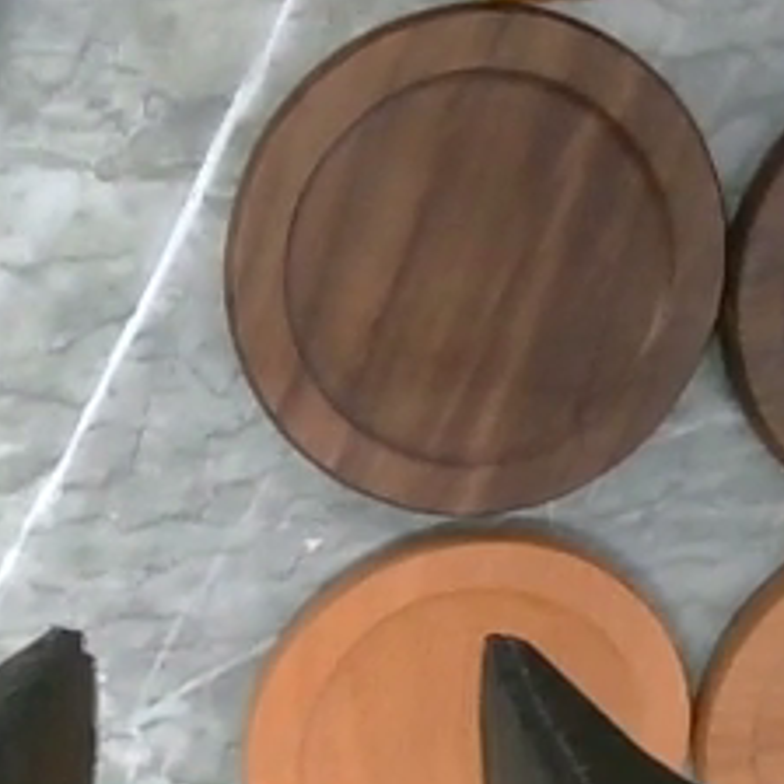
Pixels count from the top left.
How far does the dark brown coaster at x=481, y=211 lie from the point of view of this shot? Close to 23.9cm.
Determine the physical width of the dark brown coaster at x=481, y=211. About 8.7cm across.
